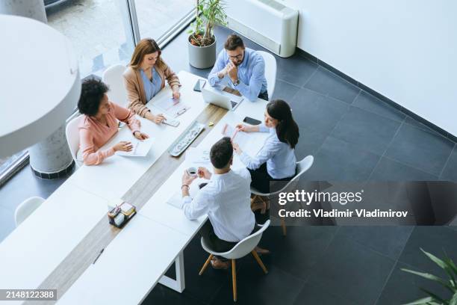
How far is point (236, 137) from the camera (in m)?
4.344
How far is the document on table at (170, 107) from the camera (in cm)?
461.3
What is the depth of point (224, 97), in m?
4.578
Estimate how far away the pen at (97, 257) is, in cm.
345.8
